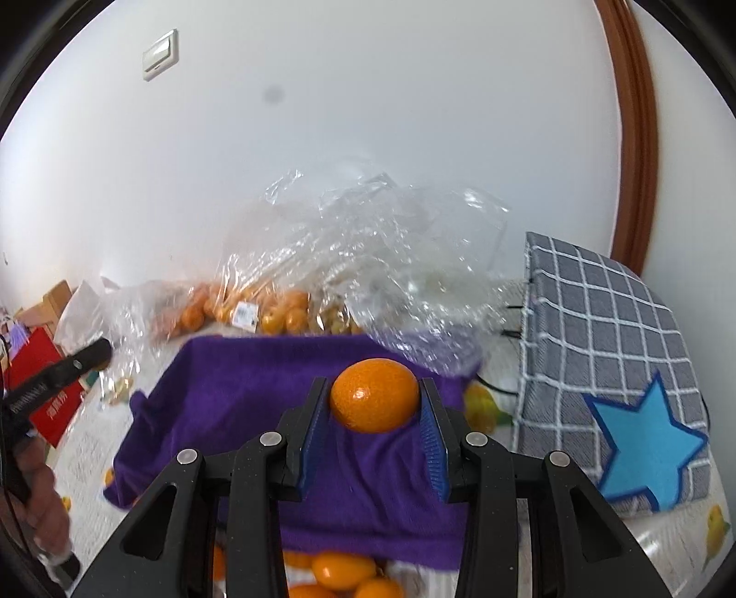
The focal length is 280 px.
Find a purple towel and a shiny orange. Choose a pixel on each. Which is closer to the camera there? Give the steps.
Purple towel: at (226, 391), depth ≈ 29.2 cm
Shiny orange: at (374, 397), depth ≈ 10.7 cm
Comparison: 10.7 < 29.2
Closer to the camera: shiny orange
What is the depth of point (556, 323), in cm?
24.3
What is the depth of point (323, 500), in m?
0.19
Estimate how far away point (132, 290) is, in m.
0.32
